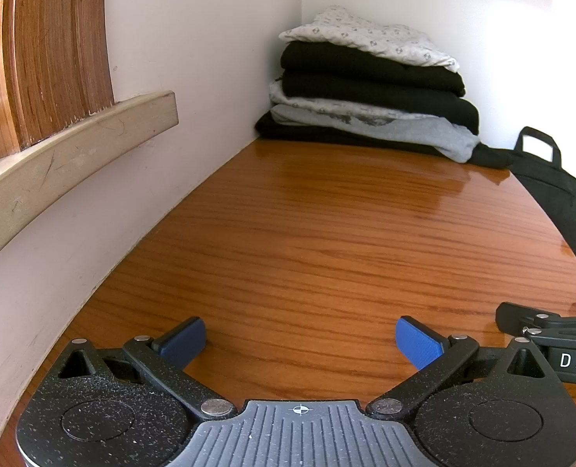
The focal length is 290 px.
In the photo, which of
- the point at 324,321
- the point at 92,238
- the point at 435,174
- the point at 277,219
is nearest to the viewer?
the point at 324,321

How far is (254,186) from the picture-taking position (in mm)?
301

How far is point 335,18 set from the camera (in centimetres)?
49.3

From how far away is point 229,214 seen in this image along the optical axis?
25.9cm

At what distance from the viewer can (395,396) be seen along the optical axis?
0.061 m

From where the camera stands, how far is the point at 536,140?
0.549 meters

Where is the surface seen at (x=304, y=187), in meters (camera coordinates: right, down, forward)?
(0.017, -0.047, 0.297)

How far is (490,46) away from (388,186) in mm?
582

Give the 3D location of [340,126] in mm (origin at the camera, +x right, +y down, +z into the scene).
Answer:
(78, -163, 417)

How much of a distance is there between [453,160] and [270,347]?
382 millimetres

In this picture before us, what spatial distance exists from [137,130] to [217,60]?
18.5 centimetres

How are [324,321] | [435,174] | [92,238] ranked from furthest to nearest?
[435,174]
[92,238]
[324,321]

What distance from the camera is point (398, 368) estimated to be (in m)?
0.130

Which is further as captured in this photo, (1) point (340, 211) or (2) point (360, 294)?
(1) point (340, 211)

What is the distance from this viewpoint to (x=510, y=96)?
51.9 cm

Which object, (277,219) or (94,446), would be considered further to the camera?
(277,219)

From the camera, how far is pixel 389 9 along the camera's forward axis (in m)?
0.494

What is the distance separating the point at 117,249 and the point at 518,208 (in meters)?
0.417

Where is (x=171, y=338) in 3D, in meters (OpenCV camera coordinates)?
(-0.046, 0.040, 0.102)

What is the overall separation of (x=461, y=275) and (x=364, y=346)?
0.099 metres

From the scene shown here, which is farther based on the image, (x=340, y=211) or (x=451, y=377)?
(x=340, y=211)

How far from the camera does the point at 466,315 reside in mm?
154

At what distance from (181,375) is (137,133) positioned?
0.169 meters
